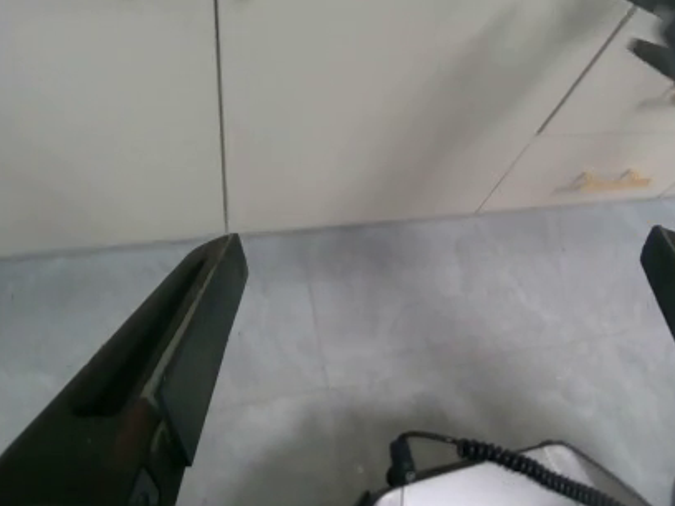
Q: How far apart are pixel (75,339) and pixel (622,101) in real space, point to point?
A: ~81.3 centimetres
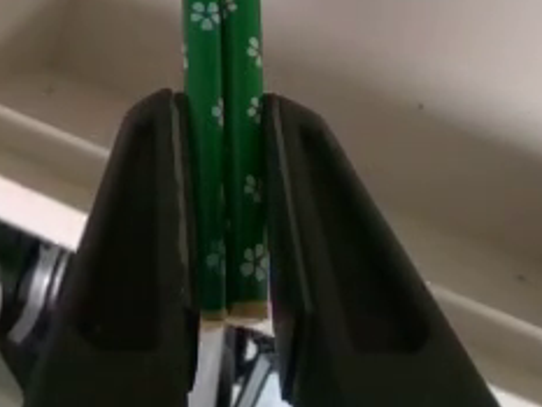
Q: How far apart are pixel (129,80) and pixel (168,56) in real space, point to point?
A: ~2.8 centimetres
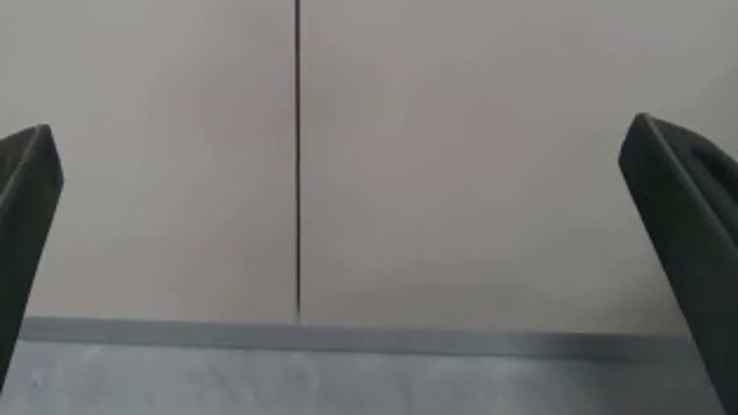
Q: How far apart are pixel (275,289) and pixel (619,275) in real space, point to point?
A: ~32.4 centimetres
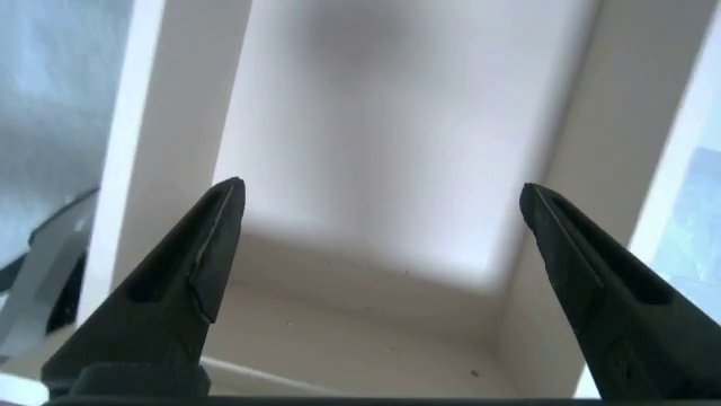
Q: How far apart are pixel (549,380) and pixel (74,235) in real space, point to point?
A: ~60.0 centimetres
